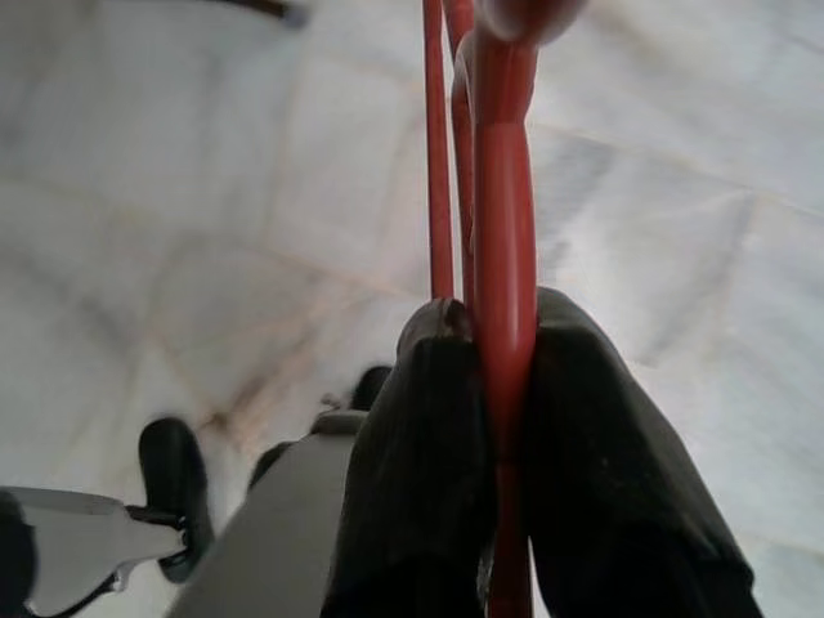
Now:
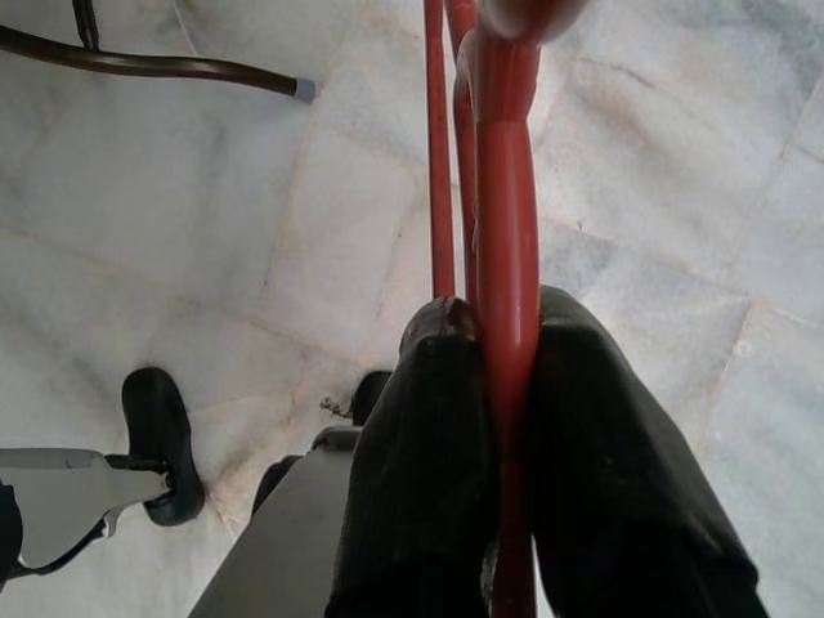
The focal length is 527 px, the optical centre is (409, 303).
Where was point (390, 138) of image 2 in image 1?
[383, 57]
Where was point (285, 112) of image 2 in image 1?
[276, 37]
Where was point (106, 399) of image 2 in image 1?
[117, 338]
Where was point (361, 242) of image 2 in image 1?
[361, 163]
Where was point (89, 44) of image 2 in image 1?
out of view
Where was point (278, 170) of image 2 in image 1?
[274, 98]
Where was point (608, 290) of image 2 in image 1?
[611, 193]
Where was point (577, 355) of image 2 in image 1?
on the gripper
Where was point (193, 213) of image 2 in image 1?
[192, 146]
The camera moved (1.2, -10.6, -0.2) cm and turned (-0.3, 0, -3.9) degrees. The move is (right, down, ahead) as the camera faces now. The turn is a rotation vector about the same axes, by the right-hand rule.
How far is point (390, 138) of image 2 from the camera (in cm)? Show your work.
In image 1: (383, 57)
Lens distortion: small
Without the rotation = (383, 57) rotated by (0.3, 0, 3.9) degrees = (400, 52)
Shift in y = 52 - 138 = -86 px
Pixels from centre = 52 - 303 = -251 px
Depth = (focal length · move down - pixels from centre · move ahead) / shift = (527 · (-10.6) - (-251) · (-0.2)) / (-86) = (-5586.2 - 50.2) / (-86) = -5636.4 / (-86) = 65.5 cm
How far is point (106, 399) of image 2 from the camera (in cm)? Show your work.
In image 1: (117, 338)
Lens distortion: small
Without the rotation = (117, 338) rotated by (0.3, 0, 3.9) degrees = (115, 315)
Shift in y = 315 - 399 = -84 px
Pixels from centre = 315 - 303 = 12 px
Depth = (focal length · move down - pixels from centre · move ahead) / shift = (527 · (-10.6) - 12 · (-0.2)) / (-84) = (-5586.2 - (-2.4)) / (-84) = -5583.8 / (-84) = 66.5 cm
